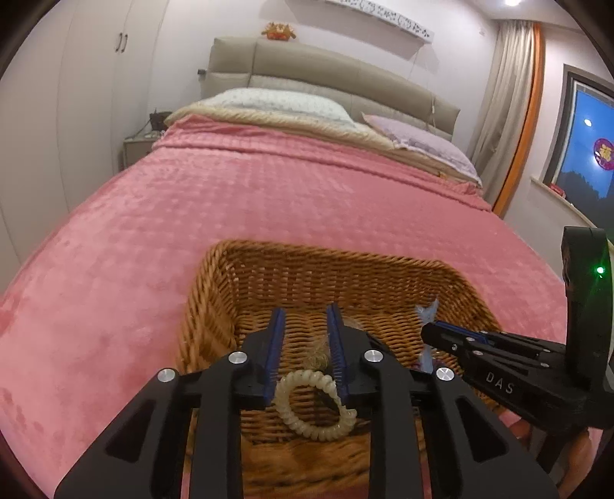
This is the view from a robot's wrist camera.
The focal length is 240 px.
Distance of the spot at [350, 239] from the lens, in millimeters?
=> 376 millimeters
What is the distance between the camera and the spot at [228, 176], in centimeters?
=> 49.2 centimeters
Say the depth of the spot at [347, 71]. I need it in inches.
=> 46.5 inches
